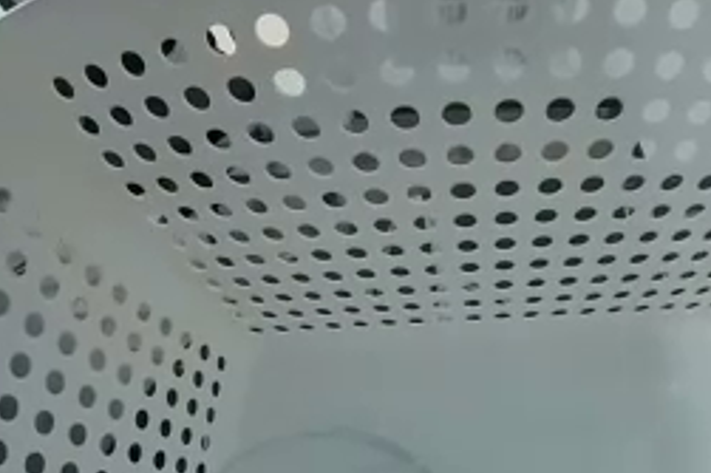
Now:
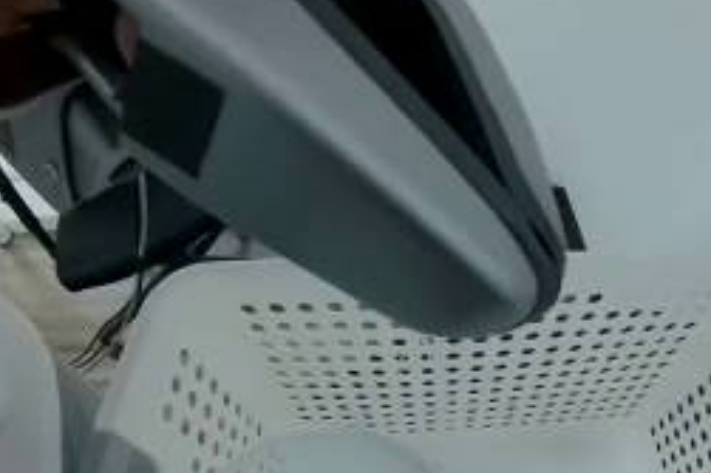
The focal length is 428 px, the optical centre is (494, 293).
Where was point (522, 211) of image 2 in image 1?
moved
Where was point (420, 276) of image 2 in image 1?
moved
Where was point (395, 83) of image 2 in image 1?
moved
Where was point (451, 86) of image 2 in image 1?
moved
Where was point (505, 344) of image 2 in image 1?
[509, 137]
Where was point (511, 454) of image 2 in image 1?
[541, 364]
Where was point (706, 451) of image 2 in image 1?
out of view
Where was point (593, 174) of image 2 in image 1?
hidden
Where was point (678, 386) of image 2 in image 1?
out of view
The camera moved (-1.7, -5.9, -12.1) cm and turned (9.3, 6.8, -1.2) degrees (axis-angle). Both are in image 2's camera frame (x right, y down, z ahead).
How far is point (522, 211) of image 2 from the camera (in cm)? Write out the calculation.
In image 1: it moved, so can't triangulate
Estimated depth ~ 9.3 cm
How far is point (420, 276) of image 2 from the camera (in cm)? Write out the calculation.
In image 1: it moved, so can't triangulate
Estimated depth ~ 8.5 cm
